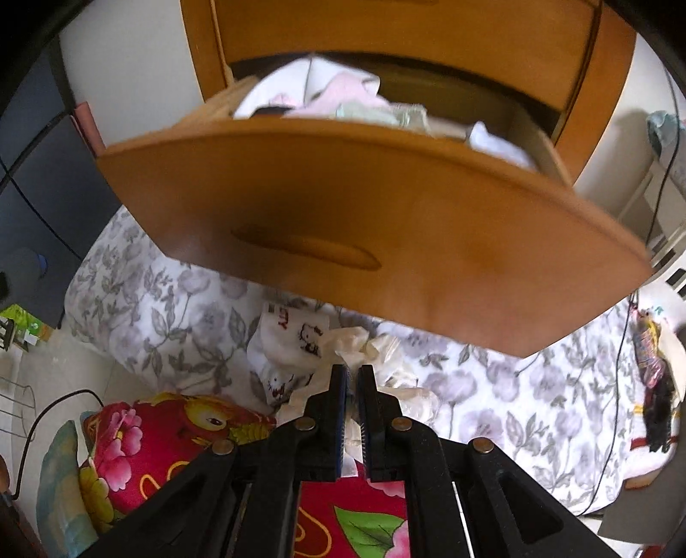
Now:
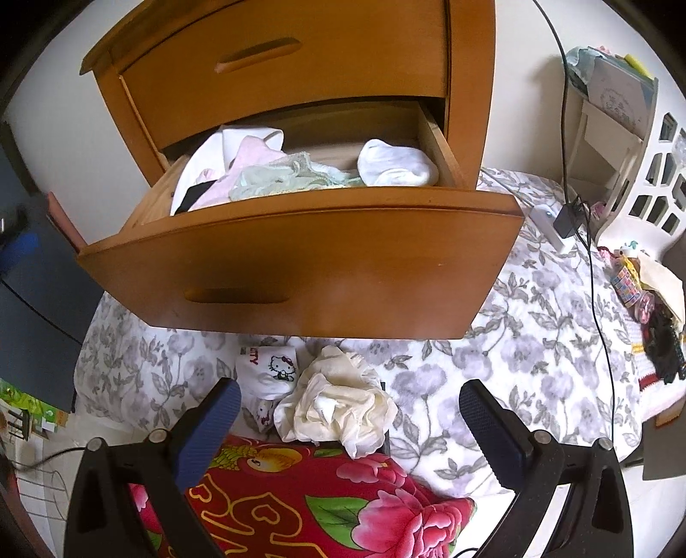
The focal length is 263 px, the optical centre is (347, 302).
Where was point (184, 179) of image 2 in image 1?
[251, 98]
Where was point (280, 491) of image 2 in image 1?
[306, 499]
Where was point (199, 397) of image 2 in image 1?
[202, 348]
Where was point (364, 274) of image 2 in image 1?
[493, 268]
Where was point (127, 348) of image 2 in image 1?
[130, 275]
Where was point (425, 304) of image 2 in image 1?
[524, 317]
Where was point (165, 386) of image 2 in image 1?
[164, 326]
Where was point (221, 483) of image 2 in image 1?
hidden
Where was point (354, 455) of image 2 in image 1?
hidden
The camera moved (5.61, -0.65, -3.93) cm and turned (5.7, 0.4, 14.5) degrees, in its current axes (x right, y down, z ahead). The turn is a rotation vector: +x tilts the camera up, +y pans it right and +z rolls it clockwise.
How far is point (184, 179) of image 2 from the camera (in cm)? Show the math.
In image 1: (251, 98)
Lens distortion: too large to triangulate
Depth ≈ 25.9 cm
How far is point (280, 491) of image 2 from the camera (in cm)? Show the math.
In image 1: (306, 499)
Lens distortion: too large to triangulate
Depth ≈ 15.7 cm
